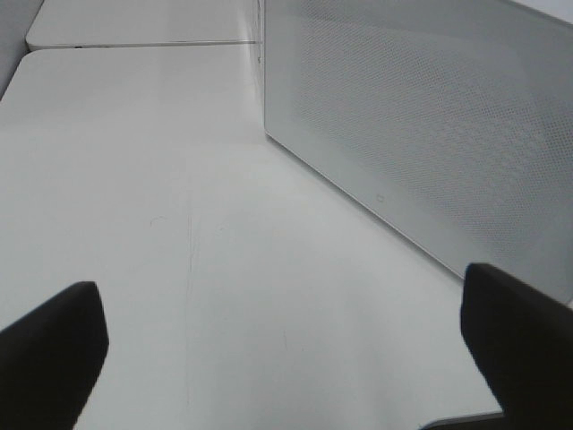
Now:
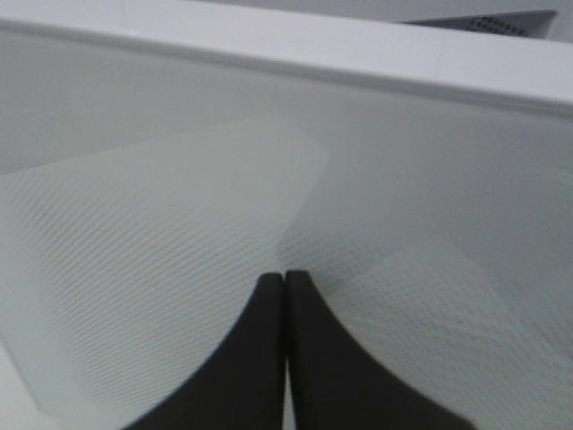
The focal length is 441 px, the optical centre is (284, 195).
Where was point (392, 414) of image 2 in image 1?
on the gripper
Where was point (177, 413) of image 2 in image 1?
on the gripper
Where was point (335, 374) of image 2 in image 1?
on the gripper
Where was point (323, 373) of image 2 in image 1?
on the gripper
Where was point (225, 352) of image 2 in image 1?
on the gripper
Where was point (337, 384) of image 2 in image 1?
on the gripper
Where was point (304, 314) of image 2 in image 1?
on the gripper
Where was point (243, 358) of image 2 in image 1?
on the gripper
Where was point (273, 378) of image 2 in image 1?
on the gripper
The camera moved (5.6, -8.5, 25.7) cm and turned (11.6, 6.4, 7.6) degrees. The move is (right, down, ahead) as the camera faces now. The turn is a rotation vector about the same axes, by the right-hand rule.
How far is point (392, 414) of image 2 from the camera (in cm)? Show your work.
Same point in image 1: it moves with the camera, so can't triangulate
Estimated depth ≈ 6.0 cm
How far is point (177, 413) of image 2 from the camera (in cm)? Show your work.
Same point in image 1: it moves with the camera, so can't triangulate
Estimated depth ≈ 6.3 cm
